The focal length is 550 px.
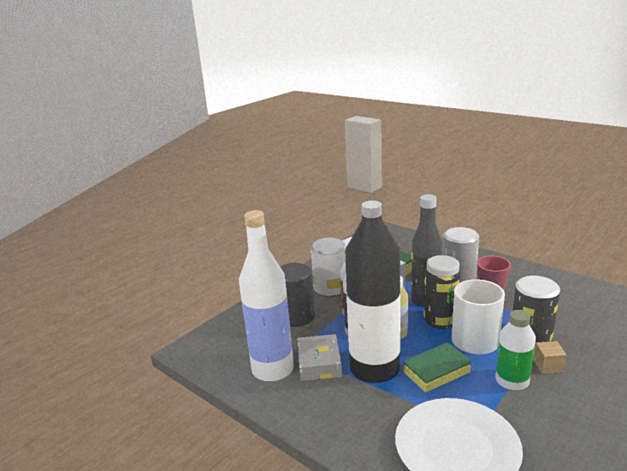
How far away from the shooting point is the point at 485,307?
3.113 ft

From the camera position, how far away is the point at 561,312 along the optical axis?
109.2cm

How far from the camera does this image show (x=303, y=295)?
107.6 centimetres

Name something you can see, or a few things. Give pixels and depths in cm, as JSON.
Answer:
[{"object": "bottle", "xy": [424, 247], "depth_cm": 108.0}, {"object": "can", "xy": [538, 304], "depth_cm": 95.8}, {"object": "mug", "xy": [477, 318], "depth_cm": 96.0}]

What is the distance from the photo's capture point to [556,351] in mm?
927

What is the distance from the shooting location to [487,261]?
114.8cm

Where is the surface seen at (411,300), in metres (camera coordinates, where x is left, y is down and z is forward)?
(-0.206, 0.136, 1.159)

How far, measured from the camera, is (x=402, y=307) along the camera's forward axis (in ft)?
3.344

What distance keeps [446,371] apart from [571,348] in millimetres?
253

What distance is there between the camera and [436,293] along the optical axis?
3.380ft

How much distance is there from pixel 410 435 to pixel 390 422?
0.048 metres

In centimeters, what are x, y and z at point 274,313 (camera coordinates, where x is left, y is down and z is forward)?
(6.5, 12.9, 90.9)

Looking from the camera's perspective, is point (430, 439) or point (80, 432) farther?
point (80, 432)

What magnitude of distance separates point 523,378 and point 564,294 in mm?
332

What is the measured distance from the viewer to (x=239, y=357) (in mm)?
1030

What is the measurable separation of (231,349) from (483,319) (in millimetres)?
467

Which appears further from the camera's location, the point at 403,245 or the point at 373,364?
the point at 403,245

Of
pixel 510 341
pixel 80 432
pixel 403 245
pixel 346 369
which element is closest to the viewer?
pixel 510 341
